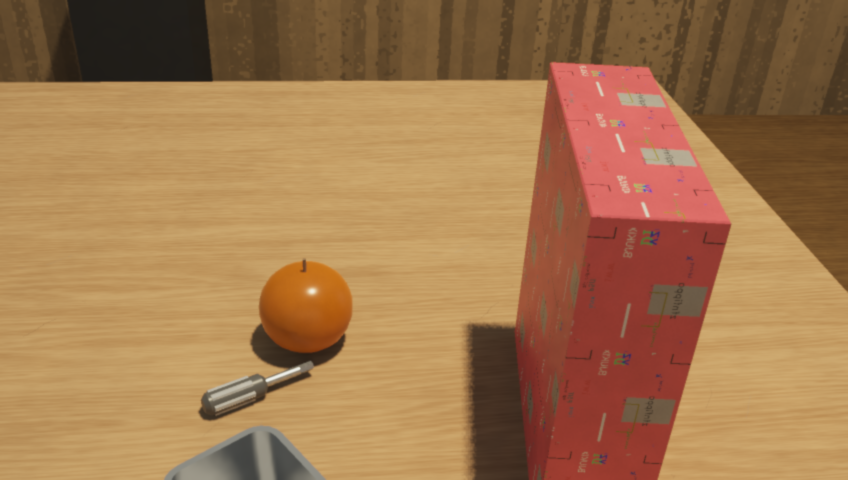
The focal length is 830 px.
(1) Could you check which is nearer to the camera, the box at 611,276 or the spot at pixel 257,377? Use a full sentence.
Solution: Weighing the box at 611,276 against the spot at pixel 257,377 for camera distance, the nearer is the box at 611,276.
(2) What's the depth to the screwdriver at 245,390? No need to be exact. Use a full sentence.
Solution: Seen from the camera, the screwdriver at 245,390 lies at a depth of 53 cm.
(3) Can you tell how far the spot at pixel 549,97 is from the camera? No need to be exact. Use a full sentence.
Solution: The camera is separated from the spot at pixel 549,97 by 50 cm.
